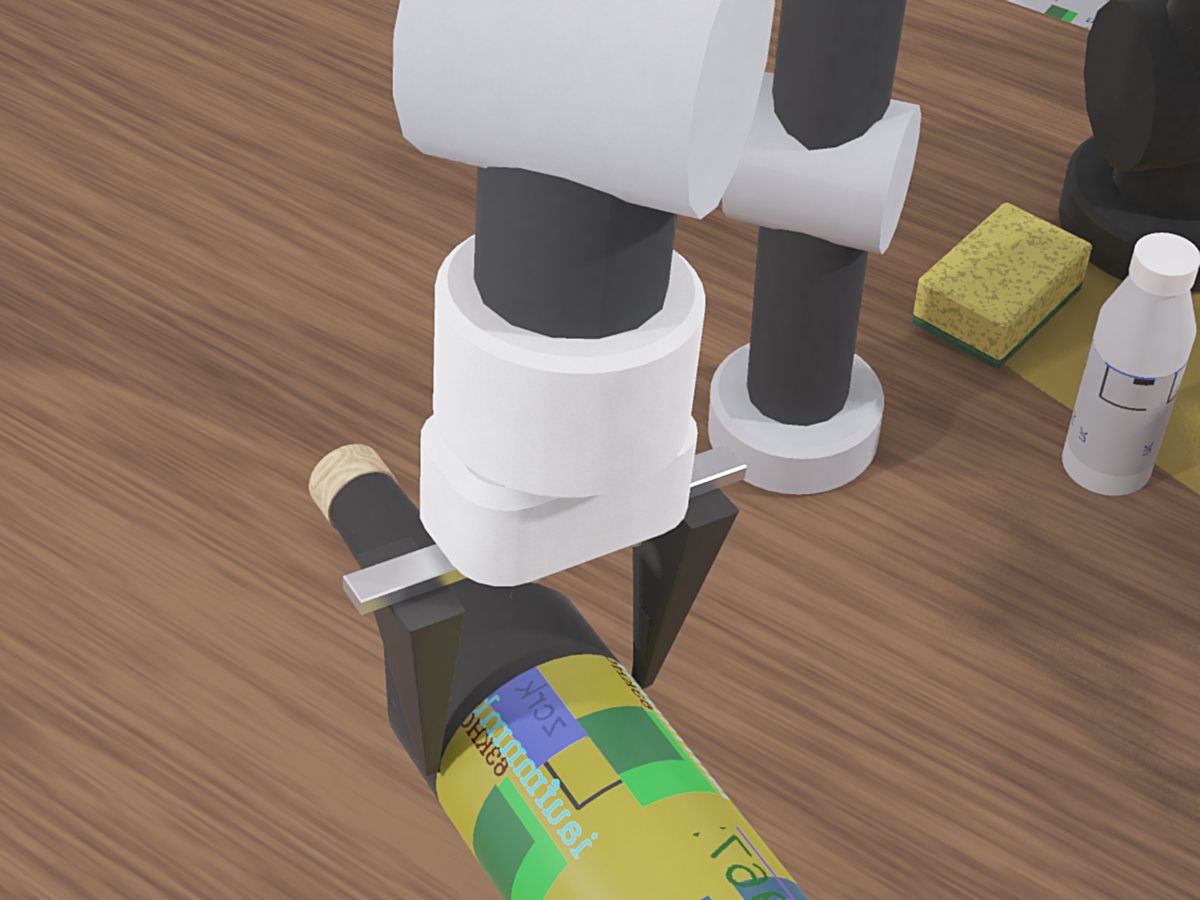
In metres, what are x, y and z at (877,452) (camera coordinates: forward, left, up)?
(0.982, -0.146, -0.001)

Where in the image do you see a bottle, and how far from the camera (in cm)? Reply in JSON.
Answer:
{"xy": [1134, 369], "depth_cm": 89.5}

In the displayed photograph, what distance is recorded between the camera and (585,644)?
613 mm

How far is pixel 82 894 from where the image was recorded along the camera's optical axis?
0.806 m

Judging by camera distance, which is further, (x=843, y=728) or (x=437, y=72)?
(x=843, y=728)

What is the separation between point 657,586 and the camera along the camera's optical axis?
60.0 cm

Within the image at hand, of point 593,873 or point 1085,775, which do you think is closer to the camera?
point 593,873

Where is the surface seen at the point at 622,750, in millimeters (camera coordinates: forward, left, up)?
(573, -7, -92)

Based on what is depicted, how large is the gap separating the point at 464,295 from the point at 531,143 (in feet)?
0.212

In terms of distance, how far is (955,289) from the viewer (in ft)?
3.334

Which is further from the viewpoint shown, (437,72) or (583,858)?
(583,858)

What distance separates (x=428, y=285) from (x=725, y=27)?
0.656 metres

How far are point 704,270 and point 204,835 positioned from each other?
0.442m

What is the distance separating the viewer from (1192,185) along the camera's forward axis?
40.77 inches

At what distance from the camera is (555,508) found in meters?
0.517

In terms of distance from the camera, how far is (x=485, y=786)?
1.909ft

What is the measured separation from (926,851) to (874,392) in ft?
0.824

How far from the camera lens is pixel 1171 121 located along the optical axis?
983mm
